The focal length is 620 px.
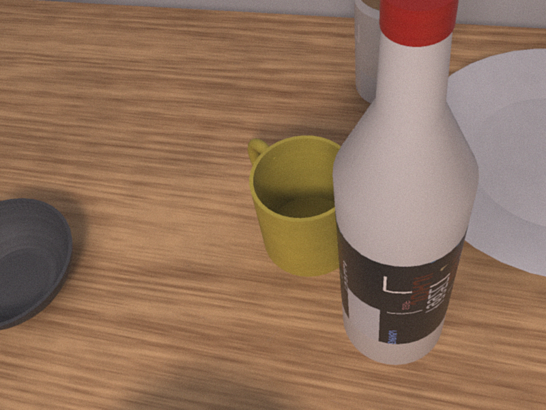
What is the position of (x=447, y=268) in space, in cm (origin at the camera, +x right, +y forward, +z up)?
(10.0, 35.5, -3.7)

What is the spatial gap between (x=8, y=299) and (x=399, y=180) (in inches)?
14.98

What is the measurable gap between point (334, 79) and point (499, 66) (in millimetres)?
160

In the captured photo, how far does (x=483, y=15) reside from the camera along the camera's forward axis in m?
0.686

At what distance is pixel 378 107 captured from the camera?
283 millimetres

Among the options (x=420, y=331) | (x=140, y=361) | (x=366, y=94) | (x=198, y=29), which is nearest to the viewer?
(x=420, y=331)

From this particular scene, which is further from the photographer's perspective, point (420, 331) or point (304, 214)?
point (304, 214)

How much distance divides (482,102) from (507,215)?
126mm

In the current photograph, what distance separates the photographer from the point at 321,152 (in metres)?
0.494

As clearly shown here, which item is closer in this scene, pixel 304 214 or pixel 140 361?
pixel 140 361

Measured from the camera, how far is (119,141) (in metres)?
0.622

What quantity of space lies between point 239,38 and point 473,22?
10.39 inches

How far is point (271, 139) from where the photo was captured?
599 mm

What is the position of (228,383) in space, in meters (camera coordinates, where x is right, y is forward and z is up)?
(-0.033, 0.467, -0.134)

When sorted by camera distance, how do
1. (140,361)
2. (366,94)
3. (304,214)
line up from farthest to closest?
(366,94), (304,214), (140,361)

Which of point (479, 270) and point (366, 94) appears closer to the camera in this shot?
point (479, 270)

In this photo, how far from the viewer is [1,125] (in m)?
0.656

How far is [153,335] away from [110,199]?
14.9 cm

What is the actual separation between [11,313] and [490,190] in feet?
1.374

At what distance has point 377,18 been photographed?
1.691ft

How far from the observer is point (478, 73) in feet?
1.953

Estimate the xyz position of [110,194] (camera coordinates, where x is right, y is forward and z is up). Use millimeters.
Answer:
(-154, 585, 10)

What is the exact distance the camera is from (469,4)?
2.228ft
